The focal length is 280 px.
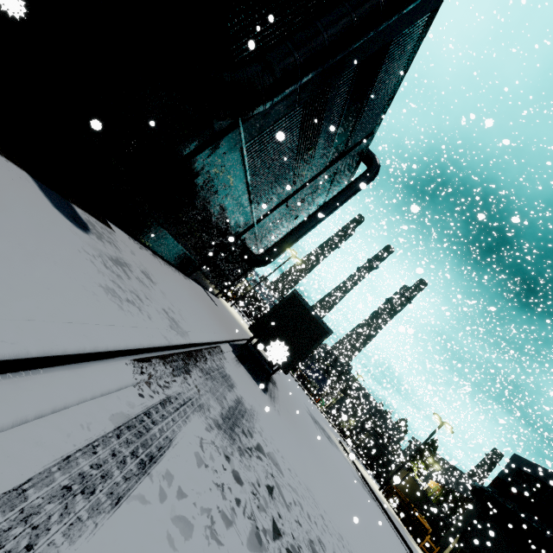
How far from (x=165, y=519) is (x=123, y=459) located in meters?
0.66

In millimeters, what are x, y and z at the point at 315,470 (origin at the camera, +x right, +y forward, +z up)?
(1392, 9789, -6868)

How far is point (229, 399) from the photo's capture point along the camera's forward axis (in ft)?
22.5

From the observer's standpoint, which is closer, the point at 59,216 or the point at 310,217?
the point at 59,216

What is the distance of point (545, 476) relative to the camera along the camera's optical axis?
20.1 m

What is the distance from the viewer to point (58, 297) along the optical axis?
9.79 ft

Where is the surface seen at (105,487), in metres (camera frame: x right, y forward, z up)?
(-1.37, 2.22, -1.70)

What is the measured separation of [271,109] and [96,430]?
31.4 feet

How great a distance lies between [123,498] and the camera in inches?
89.4

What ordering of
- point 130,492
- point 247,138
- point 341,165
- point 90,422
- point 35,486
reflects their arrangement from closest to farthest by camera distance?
point 35,486 → point 130,492 → point 90,422 → point 247,138 → point 341,165

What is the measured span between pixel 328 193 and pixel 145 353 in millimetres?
21053

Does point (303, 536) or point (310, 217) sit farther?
point (310, 217)

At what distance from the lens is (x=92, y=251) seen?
4930mm

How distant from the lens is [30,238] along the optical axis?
133 inches

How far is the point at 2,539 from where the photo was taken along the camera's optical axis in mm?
1472

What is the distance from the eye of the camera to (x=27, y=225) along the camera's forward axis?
3525 millimetres

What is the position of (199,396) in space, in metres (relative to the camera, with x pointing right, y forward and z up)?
(-1.48, 5.29, -2.29)

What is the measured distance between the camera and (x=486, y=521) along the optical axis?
20672 mm

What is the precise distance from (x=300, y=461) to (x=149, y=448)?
7227mm

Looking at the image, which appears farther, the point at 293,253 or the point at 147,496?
the point at 293,253

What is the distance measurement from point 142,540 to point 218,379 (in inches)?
201

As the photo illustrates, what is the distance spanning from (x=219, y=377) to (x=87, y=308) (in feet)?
15.8

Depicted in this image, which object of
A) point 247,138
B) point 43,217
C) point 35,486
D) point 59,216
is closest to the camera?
point 35,486
